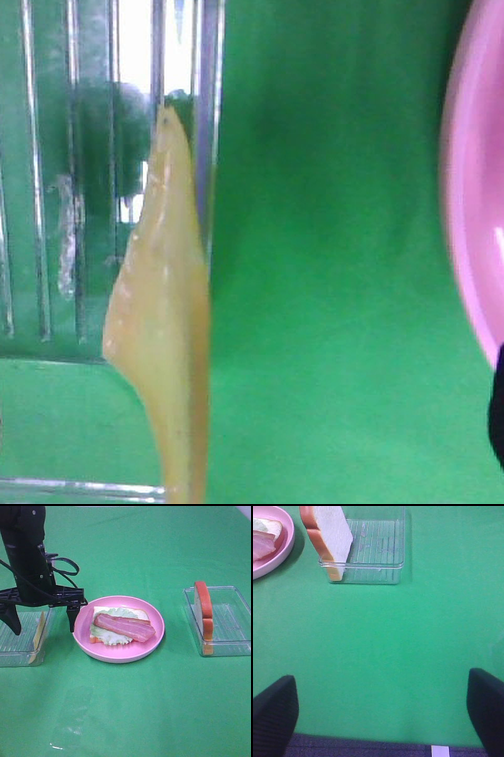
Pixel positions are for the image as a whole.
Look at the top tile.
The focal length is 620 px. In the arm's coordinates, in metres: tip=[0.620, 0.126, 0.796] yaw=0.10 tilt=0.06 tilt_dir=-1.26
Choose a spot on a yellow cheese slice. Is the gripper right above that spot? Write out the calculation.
Yellow cheese slice: at (168, 328)
Going straight down, the gripper lands at: (237, 247)
Gap right in the image ≈ -0.018 m
Gap up in the image ≈ -0.007 m
Image right, in the arm's axes = (cos(yaw), sin(yaw)) = (cos(0.10), sin(0.10)) = (0.995, 0.100)
Image up, in the arm's axes = (-sin(yaw), cos(yaw)) = (-0.100, 0.995)
Move = gap right × image right + gap up × image up = -0.018 × (0.995, 0.100) + (-0.007) × (-0.100, 0.995) = (-0.017, -0.009) m
Goal = tip + move = (0.620, 0.126) + (-0.017, -0.009) = (0.603, 0.117) m
Length of the move = √((-0.017)² + (-0.009)²) = 0.019 m
Lined up (within 0.02 m)? 0.019 < 0.02, so yes
